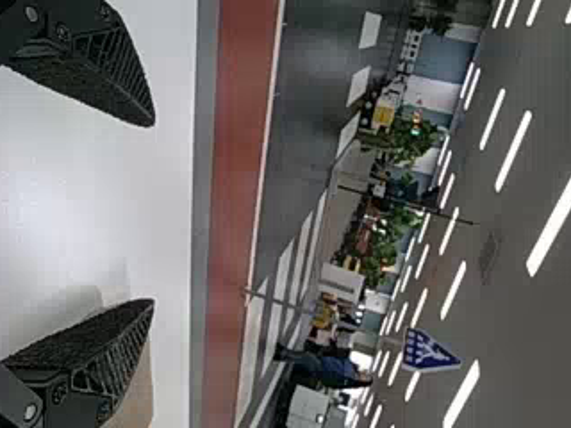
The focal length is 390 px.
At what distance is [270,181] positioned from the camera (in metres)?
3.56

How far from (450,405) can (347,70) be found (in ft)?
16.49

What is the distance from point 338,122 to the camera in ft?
20.31

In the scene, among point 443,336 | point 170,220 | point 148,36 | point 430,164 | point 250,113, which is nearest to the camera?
point 148,36

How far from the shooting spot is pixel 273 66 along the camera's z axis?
2.87 m

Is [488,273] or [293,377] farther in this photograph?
[293,377]

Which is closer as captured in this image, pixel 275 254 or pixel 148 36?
pixel 148 36

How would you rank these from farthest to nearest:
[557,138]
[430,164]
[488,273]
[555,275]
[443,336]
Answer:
[430,164], [443,336], [488,273], [557,138], [555,275]

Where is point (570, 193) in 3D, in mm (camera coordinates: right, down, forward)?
(2691, -194, 3508)

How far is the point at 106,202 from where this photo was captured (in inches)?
14.57

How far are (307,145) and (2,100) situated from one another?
4473 mm

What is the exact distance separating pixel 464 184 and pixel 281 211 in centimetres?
610.4

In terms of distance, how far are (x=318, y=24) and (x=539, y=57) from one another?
4.22 metres

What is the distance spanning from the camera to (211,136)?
2.25 meters

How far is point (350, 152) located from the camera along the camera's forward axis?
811.0 cm

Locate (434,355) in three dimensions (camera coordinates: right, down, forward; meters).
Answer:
(1.250, 1.190, 3.179)

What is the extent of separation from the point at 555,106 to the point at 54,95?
18.531 feet

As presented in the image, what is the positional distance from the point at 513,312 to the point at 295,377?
5.86 meters

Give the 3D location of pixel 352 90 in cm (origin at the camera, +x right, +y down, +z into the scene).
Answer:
(117.7, -217.3, 670.8)

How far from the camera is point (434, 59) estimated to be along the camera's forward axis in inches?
550.46

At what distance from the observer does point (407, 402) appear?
24.954 feet

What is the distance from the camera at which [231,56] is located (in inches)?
86.55

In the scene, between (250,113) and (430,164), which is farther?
(430,164)
